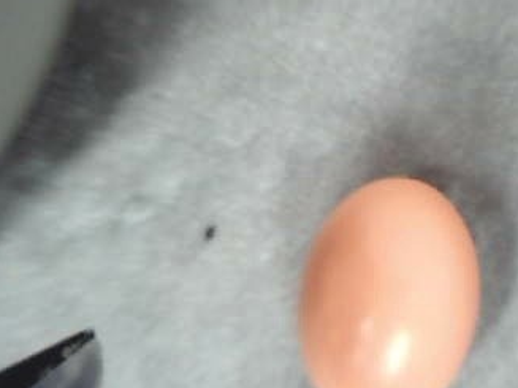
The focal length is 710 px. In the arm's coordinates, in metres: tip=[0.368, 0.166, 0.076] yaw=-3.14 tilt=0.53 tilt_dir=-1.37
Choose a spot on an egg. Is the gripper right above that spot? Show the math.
Egg: pixel (388, 301)
Spot straight below the gripper: (371, 346)
Error right in the picture: about 0.004 m
Error up in the picture: about 0.009 m
Picture right, in the arm's axes = (cos(yaw), sin(yaw)) = (cos(-3.14), sin(-3.14)) = (-1.000, -0.002)
Picture up, in the arm's axes = (-sin(yaw), cos(yaw)) = (0.002, -1.000)
Move = error right * picture right + error up * picture up = 0.004 * (-1.000, -0.002) + 0.009 * (0.002, -1.000) = (-0.004, -0.009) m
New position = tip + move = (0.368, 0.166) + (-0.004, -0.009) = (0.364, 0.157) m
Length of the move = sqrt((-0.004)^2 + (-0.009)^2) = 0.010 m
Lined up (within 0.02 m)? 0.010 < 0.02, so yes
